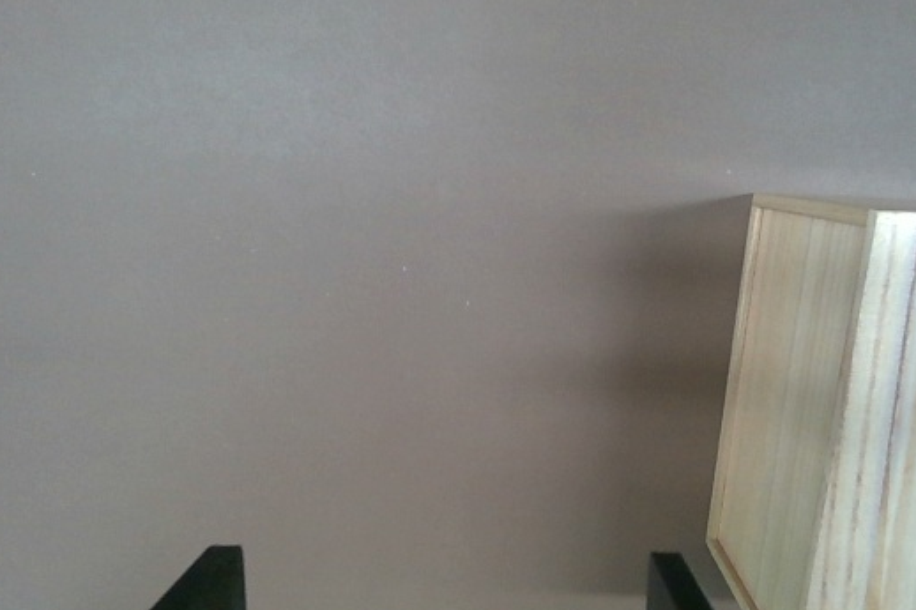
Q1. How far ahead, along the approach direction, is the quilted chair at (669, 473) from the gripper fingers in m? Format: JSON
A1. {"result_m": null}

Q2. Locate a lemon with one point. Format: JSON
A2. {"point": null}

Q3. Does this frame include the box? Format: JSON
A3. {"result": true}

